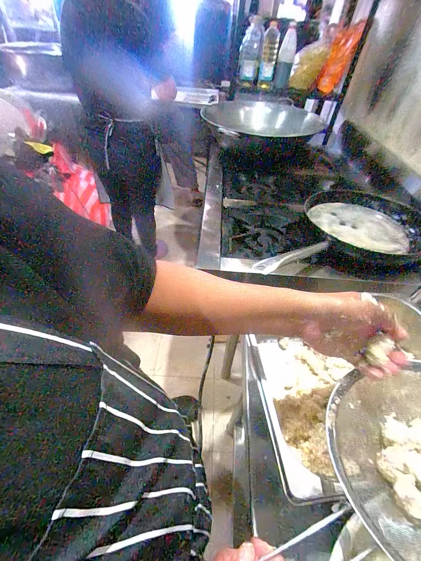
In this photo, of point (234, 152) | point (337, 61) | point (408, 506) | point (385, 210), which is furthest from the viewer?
point (337, 61)

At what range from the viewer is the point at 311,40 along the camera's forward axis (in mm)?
1367

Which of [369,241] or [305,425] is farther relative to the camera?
[369,241]

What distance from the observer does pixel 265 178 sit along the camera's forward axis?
3.938 ft

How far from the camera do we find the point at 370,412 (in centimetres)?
29.6

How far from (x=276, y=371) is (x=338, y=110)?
161.1 cm

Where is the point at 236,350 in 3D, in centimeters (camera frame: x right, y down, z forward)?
(13.8, 36.7, 129.9)

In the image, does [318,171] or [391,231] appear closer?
[391,231]

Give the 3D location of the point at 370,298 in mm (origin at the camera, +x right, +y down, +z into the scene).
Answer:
(178, 20, 274)

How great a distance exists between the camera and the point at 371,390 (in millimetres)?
312

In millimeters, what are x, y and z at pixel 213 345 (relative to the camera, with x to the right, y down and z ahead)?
(14, 353, 1329)

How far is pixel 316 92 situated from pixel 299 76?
14.3 centimetres

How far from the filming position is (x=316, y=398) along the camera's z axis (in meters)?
0.365

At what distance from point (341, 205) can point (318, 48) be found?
1121 millimetres

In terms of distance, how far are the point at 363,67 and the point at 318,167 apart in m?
0.486

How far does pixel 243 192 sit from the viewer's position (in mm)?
1163

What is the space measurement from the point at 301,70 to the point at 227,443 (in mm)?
2063

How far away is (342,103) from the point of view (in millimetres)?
1367

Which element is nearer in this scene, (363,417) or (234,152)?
(363,417)

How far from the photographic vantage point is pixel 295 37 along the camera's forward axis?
4.374 ft

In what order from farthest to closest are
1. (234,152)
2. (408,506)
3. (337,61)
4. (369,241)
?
(337,61)
(234,152)
(369,241)
(408,506)

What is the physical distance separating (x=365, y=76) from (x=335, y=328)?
153.0cm

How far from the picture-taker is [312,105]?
1632 millimetres
